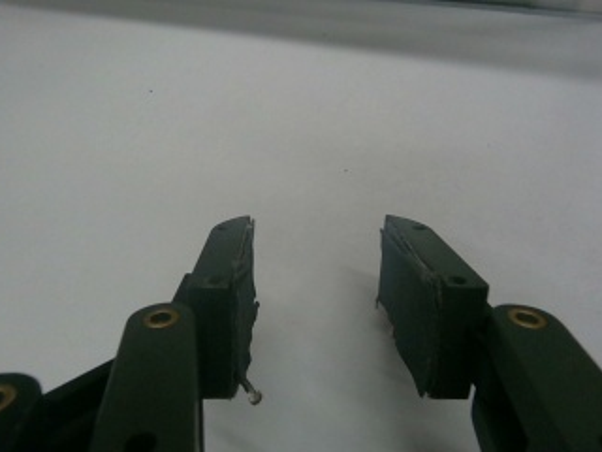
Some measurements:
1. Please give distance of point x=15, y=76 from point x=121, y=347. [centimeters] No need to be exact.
24 cm
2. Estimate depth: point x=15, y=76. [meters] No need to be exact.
0.23 m
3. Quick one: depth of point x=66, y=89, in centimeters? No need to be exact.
21 cm
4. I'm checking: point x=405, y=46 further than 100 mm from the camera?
yep
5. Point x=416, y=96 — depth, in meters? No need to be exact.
0.16 m
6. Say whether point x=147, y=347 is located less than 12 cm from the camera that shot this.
yep
